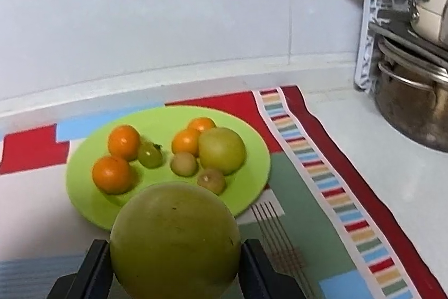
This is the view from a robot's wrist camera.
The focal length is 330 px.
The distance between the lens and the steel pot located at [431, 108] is 320 millimeters.
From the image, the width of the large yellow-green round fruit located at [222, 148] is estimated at 48 millimeters.
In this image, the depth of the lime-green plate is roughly 421 millimeters.
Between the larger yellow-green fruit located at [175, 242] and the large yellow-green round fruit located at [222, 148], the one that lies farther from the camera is the large yellow-green round fruit.
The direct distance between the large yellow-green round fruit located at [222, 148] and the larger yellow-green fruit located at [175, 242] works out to 230 millimeters.
